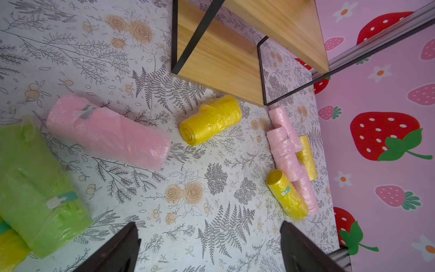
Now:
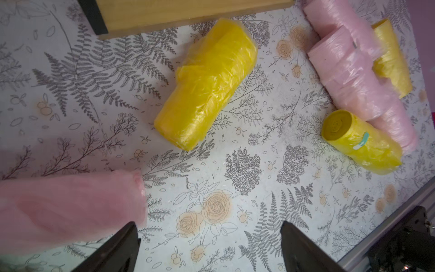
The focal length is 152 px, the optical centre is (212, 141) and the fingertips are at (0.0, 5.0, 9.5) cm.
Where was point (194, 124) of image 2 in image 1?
[204, 130]
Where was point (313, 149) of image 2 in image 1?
[259, 188]
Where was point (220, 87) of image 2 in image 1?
[221, 121]
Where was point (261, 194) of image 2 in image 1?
[222, 199]
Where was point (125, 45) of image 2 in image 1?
[179, 82]
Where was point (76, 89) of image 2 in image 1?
[148, 88]
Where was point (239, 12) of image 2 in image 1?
[237, 97]
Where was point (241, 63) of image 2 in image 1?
[233, 117]
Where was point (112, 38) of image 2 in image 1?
[175, 77]
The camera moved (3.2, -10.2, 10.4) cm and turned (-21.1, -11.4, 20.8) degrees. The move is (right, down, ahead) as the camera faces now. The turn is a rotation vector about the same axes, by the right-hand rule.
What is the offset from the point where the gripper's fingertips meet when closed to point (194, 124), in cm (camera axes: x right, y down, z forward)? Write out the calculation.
Match in image 1: (204, 130)
Lens distortion: small
Without the rotation = (204, 130) rotated by (21.1, 11.4, -20.8) degrees = (220, 69)
Parallax in y = 69 - 124 = -55 px
Pixels from centre = 69 - 141 = -72 px
Depth = (focal length · move down - pixels from centre · move ahead) / parallax = (152 · (-10.2) - (-72) · 10.4) / (-55) = (-1550.4 - (-748.8)) / (-55) = -801.6 / (-55) = 14.6 cm
Right of the camera = (x - centre x) · depth / focal length = (194 - 212) · 14.6 / 152 = -1.7 cm
Down from the camera = (y - centre y) · depth / focal length = (124 - 141) · 14.6 / 152 = -1.6 cm
From the fingertips = (right, down, depth) - fingertips = (-1.7, -1.6, 14.6) - (0.0, 5.0, 9.5) = (-1.7, -6.6, 5.1) cm
Between the fingers? no
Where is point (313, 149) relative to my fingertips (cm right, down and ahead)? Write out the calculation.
Match in image 1: (259, 188)
Lens distortion: small, but non-square pixels can throw off triangulation
Depth by eye ≈ 25.4 cm
Right of the camera = (x - centre x) · depth / focal length = (313 - 212) · 25.4 / 152 = 16.9 cm
Down from the camera = (y - centre y) · depth / focal length = (149 - 141) · 25.4 / 152 = 1.3 cm
From the fingertips = (right, down, depth) - fingertips = (16.9, 1.3, 25.4) - (0.0, 5.0, 9.5) = (16.9, -3.7, 15.9) cm
Between the fingers? no
